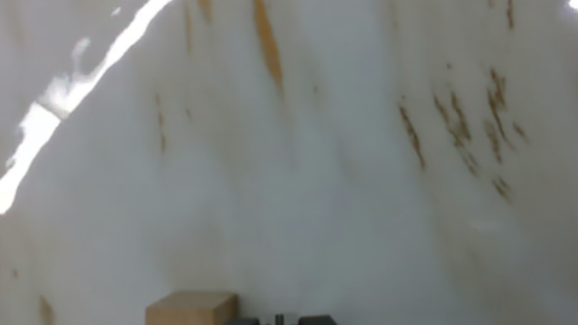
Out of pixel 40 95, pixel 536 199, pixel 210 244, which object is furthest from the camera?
pixel 40 95

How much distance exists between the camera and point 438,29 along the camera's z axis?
0.889ft

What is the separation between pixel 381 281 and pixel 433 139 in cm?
6.4

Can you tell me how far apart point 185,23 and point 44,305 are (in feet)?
0.492

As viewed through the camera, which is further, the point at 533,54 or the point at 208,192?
the point at 208,192

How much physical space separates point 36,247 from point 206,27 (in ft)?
0.439

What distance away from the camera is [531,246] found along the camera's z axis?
260 mm

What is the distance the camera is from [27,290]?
0.311 metres

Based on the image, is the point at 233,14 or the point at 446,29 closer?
the point at 446,29

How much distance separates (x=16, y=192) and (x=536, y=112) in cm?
24.2

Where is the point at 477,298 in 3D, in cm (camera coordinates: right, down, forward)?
(7.7, 5.6, 26.4)

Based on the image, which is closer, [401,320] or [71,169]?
[401,320]

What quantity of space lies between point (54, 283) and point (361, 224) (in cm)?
14.9

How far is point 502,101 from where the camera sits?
0.867ft

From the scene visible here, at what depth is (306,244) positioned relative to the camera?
28.0 cm

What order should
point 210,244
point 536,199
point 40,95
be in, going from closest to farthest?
point 536,199 → point 210,244 → point 40,95

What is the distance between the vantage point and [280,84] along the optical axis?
285mm

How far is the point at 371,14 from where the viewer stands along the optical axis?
10.92 inches

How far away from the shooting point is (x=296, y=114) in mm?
283

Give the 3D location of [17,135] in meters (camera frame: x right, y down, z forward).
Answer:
(-0.133, -0.013, 0.315)

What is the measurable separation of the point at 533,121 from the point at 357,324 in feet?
0.366

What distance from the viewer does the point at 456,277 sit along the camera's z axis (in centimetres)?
26.6

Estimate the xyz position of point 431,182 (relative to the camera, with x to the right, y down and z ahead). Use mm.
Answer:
(60, 8, 270)
